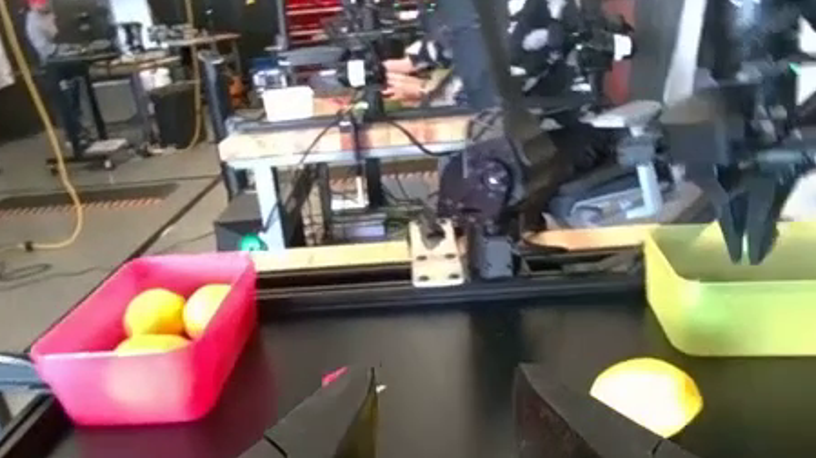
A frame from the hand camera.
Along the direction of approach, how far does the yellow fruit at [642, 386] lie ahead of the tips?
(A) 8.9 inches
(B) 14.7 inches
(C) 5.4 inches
A
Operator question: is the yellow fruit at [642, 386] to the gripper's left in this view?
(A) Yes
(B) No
B
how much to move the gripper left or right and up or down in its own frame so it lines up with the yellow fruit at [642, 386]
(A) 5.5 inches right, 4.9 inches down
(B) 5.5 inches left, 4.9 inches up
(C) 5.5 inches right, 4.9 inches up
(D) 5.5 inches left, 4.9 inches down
A
